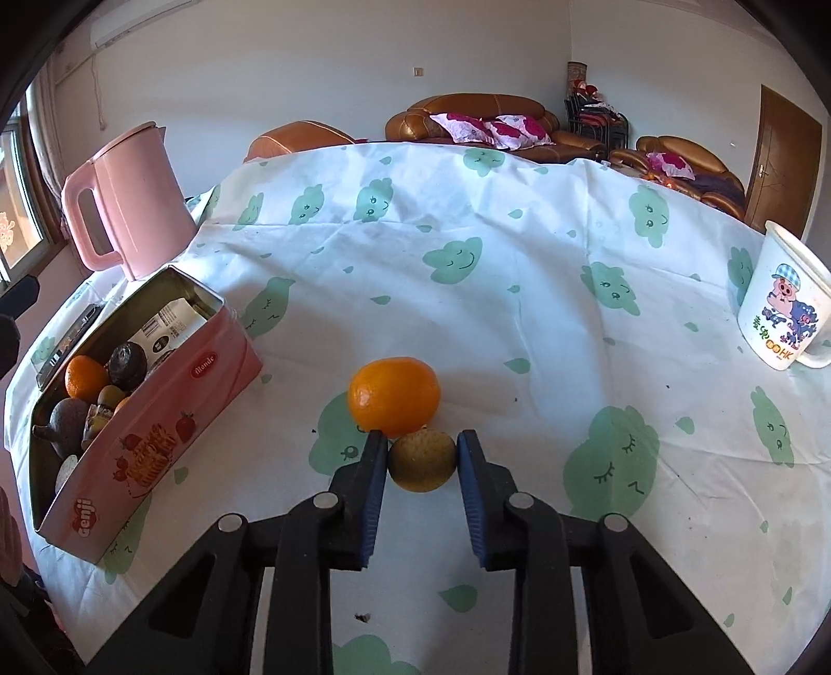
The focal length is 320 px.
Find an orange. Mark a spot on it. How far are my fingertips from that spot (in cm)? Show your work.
Where the fingertips would meet: at (422, 445), depth ≈ 12.9 cm
Orange: at (393, 394), depth ≈ 12.6 cm
Ahead = object depth - fingertip depth = 12.6 - 12.9 = -0.3 cm
Right of the fingertips ≈ -1.1 cm
Down from the fingertips ≈ -2.2 cm
Straight-line distance = sqrt(ahead^2 + right^2 + down^2) = sqrt((-0.3)^2 + (-1.1)^2 + (-2.2)^2) = 2.5 cm
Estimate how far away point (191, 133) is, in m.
1.33
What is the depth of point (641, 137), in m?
2.31
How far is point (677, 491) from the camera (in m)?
0.10
